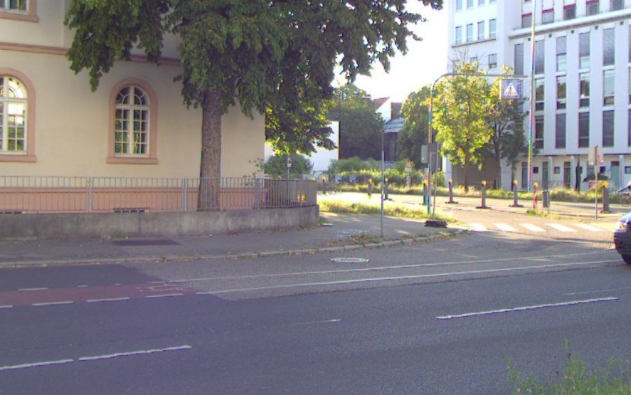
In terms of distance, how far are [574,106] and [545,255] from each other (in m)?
57.2

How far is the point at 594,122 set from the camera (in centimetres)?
6538

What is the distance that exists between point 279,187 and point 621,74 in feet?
173

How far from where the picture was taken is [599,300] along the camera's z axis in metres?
8.61

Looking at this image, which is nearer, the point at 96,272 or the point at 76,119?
the point at 96,272

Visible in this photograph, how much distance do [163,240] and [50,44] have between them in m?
7.62

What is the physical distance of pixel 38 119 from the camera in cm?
1924

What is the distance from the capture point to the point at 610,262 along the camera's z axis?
1300 cm

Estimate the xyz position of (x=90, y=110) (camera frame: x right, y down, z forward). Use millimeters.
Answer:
(-6540, -2424, 20005)

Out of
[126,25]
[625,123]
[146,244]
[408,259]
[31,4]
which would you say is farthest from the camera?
[625,123]

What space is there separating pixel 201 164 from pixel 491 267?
9.36 m

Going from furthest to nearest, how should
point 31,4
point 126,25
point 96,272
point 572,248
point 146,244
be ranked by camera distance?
1. point 31,4
2. point 126,25
3. point 572,248
4. point 146,244
5. point 96,272

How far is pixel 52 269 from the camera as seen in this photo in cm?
1150

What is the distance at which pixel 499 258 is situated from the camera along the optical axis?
13.5 metres

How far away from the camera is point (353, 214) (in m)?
26.8

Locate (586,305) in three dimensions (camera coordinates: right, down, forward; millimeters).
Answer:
(3141, 1201, 8328)

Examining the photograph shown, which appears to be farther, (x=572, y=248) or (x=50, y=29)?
(x=50, y=29)

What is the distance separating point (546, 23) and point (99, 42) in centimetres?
5960

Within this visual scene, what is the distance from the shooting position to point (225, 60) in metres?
16.2

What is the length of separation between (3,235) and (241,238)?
525 cm

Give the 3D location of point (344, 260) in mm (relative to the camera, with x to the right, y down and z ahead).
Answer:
(534, 1147, 13370)

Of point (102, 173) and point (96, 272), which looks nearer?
point (96, 272)

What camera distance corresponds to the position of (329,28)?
17.7 meters
